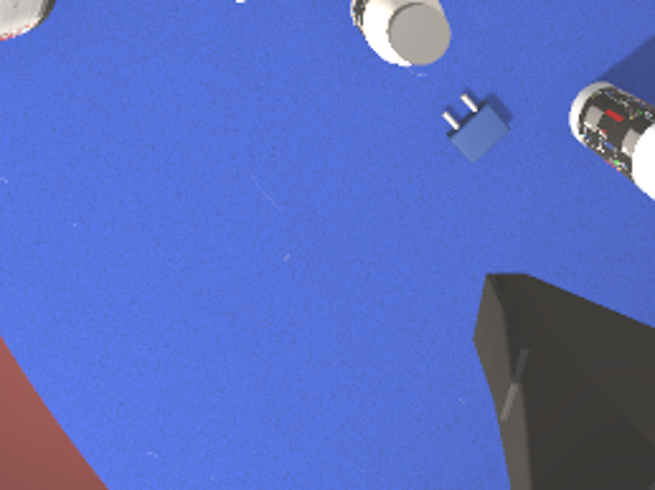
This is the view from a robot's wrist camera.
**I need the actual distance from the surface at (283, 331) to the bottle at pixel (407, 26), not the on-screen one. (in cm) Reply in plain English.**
Measured in 3D, the distance from the surface at (283, 331) to the bottle at pixel (407, 26) is 31.7 centimeters.

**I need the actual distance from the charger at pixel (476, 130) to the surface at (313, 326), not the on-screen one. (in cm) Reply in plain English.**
Measured in 3D, the distance from the charger at pixel (476, 130) to the surface at (313, 326) is 22.2 centimeters.

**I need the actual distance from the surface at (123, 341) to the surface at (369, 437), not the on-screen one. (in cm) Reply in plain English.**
Measured in 3D, the distance from the surface at (123, 341) to the surface at (369, 437) is 27.6 centimeters.

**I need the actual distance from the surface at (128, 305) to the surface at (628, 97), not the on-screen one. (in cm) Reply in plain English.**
Measured in 3D, the distance from the surface at (128, 305) to the surface at (628, 97) is 44.7 centimeters.

